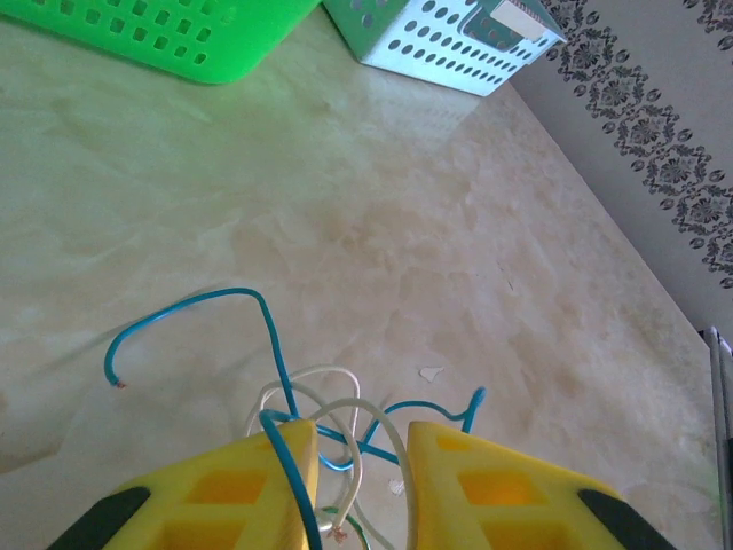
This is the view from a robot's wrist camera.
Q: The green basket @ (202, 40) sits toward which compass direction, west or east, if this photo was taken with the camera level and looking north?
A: West.
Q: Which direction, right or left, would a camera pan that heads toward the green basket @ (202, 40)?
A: Left.
